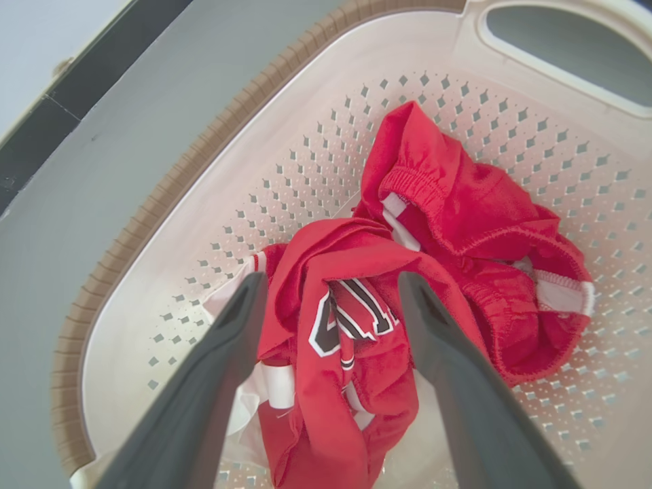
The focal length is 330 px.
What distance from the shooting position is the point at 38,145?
0.371 metres

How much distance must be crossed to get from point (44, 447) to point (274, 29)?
1.570ft

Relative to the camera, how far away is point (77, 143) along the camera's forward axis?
1.256 feet

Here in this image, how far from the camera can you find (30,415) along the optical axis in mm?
305

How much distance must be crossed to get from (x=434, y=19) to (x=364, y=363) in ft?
0.634

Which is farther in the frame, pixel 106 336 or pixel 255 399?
pixel 255 399

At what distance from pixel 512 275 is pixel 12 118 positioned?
19.11 inches

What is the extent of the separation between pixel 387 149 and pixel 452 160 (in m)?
0.042

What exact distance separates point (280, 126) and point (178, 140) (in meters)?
0.225

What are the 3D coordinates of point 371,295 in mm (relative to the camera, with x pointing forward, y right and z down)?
(184, 25, 28)

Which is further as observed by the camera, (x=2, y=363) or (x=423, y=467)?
(x=2, y=363)

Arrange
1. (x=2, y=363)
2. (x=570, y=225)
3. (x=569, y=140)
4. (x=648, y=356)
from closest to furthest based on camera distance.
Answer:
(x=648, y=356), (x=569, y=140), (x=570, y=225), (x=2, y=363)

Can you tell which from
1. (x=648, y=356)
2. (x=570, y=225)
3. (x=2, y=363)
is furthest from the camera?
(x=2, y=363)

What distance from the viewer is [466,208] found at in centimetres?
21.0

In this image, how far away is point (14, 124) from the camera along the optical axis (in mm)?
342

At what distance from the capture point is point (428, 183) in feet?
0.620

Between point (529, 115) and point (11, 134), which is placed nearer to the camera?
point (529, 115)

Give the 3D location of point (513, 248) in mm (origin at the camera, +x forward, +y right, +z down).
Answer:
(213, 123, 3)

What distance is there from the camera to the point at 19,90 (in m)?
0.328

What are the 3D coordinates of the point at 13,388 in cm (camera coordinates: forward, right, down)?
(31.5, -29.7, 13.7)

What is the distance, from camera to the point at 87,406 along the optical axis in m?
0.148

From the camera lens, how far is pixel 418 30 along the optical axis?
173mm

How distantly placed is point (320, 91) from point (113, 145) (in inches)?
11.83
